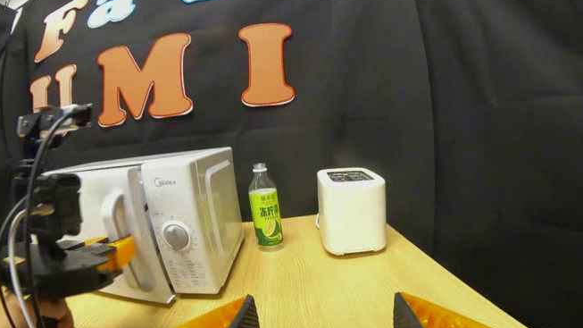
The distance between the lens and the white toaster @ (353, 209) is 49 centimeters.
In this image, the depth of the microwave @ (191, 218) is roughly 38 centimeters.
Going straight from the white toaster @ (353, 209) to the microwave @ (191, 218) covers 28 centimeters.
The distance separating the green-labelled bottle @ (264, 209) and the spot at pixel (108, 189) is roughly 33 centimeters.
The distance separating the spot at pixel (347, 118) and the spot at pixel (272, 287) is roughly 62 centimeters.
Out of the green-labelled bottle @ (264, 209) and the spot at pixel (108, 189), the one further from the camera is the green-labelled bottle @ (264, 209).
